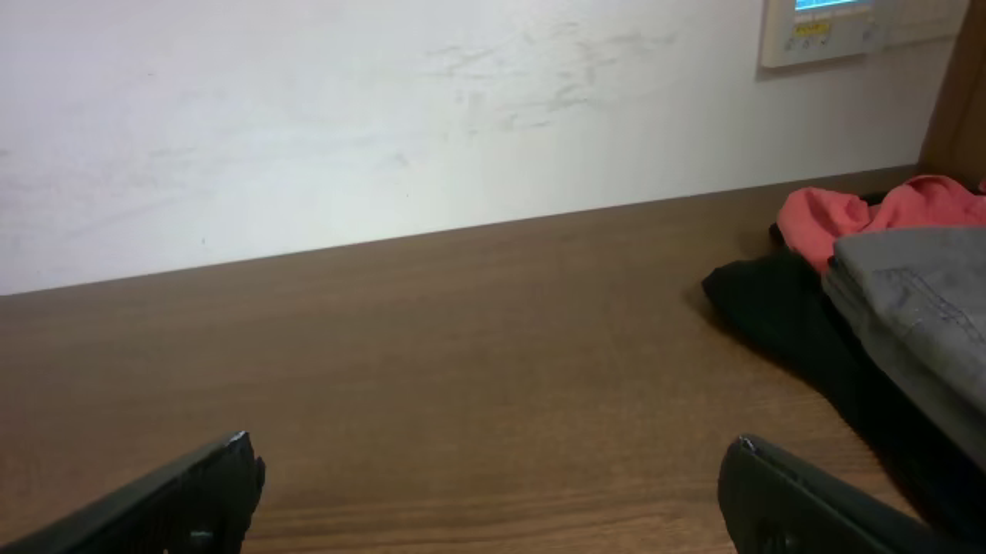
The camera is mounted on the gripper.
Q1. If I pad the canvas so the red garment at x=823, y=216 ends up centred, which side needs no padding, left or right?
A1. Left

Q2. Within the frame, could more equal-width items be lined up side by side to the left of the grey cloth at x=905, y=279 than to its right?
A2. Yes

